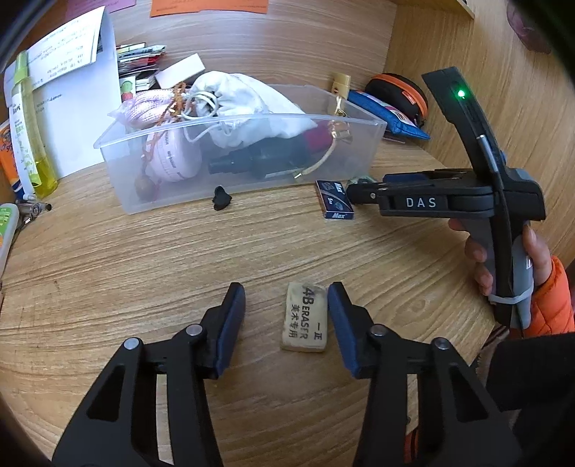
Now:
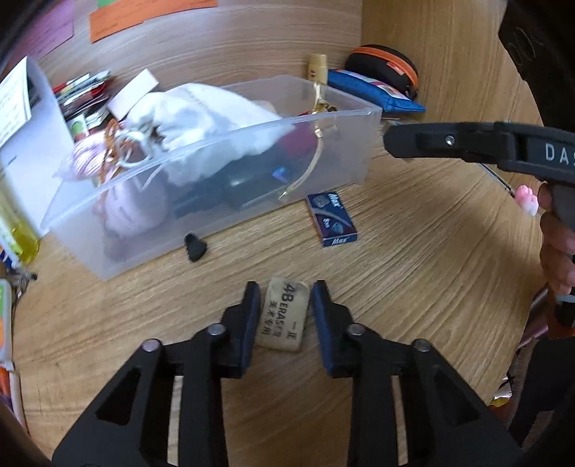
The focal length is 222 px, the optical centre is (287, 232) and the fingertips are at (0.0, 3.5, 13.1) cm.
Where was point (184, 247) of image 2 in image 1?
[210, 199]
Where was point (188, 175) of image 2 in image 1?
[232, 139]
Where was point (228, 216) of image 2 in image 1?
[251, 183]
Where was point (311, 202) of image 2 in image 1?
[320, 185]
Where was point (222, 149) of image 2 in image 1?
[262, 126]
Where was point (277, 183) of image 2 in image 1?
[295, 165]
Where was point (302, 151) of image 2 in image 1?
[319, 146]
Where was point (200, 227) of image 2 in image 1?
[227, 186]
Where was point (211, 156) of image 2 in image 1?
[253, 128]
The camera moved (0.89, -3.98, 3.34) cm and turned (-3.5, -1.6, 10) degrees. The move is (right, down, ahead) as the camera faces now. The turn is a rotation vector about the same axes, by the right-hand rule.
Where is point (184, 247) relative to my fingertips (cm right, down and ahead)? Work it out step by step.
In image 1: (210, 199)
Lens distortion: small
Without the rotation = (210, 199) rotated by (3.5, 1.6, -10) degrees = (210, 199)
Shift in y = 199 - 247 = -48 px
Pixels from centre = 199 - 232 = -33 px
Depth = (focal length × move down - pixels from centre × move ahead) / shift = (222 × (-3.98) - (-33) × 3.34) / (-48) = (-883.56 - (-110.22)) / (-48) = -773.34 / (-48) = 16.1 cm
Right of the camera ≈ -8.2 cm
Down from the camera ≈ 1.2 cm
From the fingertips = (right, down, depth) - fingertips = (-8.2, 1.2, 16.1) - (0.0, 3.5, 13.1) = (-8.2, -2.3, 3.0) cm
Between the fingers? no
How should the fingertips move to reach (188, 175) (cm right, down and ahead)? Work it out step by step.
In image 1: (232, 139)
Lens distortion: too large to triangulate
Depth ≈ 11.3 cm
Right of the camera ≈ -5.6 cm
Down from the camera ≈ -3.2 cm
From the fingertips = (right, down, depth) - fingertips = (-5.6, -3.2, 11.3) - (0.0, 3.5, 13.1) = (-5.6, -6.7, -1.8) cm
Between the fingers? no
